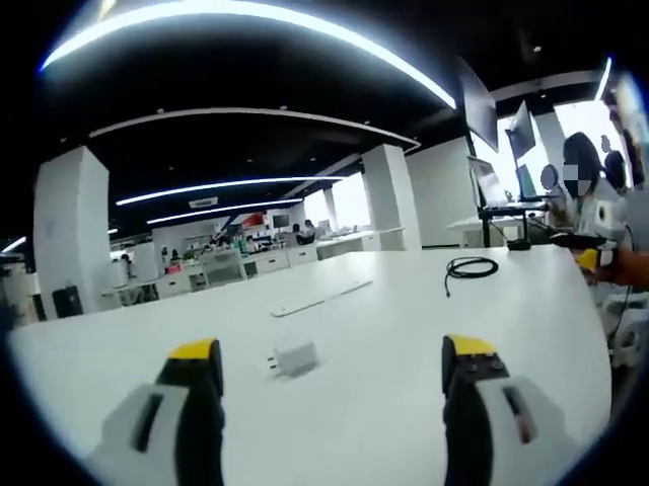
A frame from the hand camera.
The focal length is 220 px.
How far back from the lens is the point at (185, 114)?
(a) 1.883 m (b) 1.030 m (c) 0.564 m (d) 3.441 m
a
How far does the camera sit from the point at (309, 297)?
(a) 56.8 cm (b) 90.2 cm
a
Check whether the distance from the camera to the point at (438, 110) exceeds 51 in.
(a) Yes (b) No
a
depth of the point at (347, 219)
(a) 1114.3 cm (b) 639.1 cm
b
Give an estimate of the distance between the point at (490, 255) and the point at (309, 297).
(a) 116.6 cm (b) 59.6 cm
b
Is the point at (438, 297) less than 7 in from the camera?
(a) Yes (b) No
b
